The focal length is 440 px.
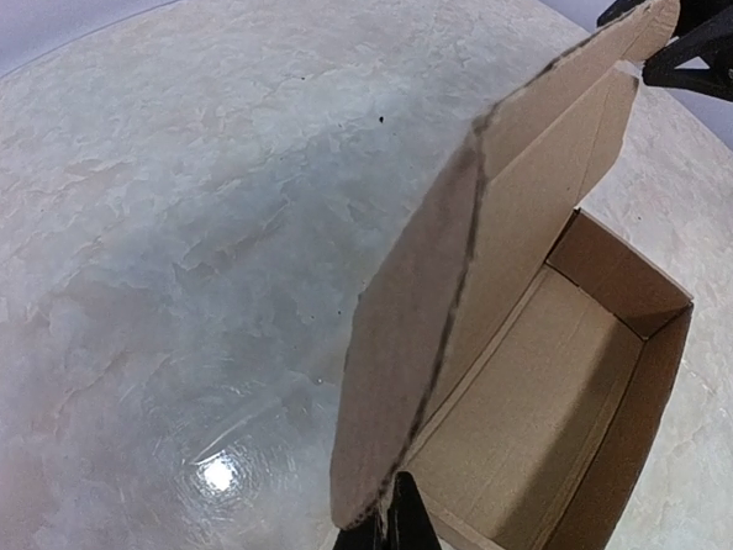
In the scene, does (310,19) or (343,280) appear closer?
(343,280)

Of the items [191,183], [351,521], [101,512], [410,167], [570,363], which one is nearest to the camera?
[351,521]

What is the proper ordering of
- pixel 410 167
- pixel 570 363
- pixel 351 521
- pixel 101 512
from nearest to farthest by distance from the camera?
pixel 351 521, pixel 101 512, pixel 570 363, pixel 410 167

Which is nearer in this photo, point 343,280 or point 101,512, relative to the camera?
point 101,512

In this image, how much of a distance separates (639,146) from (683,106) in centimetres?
22.0

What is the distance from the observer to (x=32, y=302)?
198mm

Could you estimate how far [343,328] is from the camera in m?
0.23

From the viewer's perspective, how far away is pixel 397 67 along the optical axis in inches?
14.22

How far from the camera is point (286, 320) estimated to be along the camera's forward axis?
22.2 cm

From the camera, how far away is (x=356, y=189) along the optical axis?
0.903 ft

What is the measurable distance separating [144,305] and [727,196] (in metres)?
0.57

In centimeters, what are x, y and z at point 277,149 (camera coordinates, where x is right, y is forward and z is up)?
(-6.1, 28.3, 8.4)

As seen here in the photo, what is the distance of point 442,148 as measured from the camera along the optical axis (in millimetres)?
311

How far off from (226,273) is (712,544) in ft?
1.16

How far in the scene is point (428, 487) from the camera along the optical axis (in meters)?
0.19

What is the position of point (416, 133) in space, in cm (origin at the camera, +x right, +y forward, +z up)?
(3.7, 31.5, 10.6)

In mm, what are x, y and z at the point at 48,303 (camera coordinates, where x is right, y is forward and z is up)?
(-179, 200, -16)

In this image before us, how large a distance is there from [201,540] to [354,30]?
43.0 centimetres

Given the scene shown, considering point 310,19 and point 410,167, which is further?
point 310,19

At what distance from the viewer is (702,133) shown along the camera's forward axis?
1.465 ft

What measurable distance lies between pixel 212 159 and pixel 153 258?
8.1 cm

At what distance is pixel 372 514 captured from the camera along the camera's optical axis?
7.3 centimetres

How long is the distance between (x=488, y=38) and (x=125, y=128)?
0.38 metres
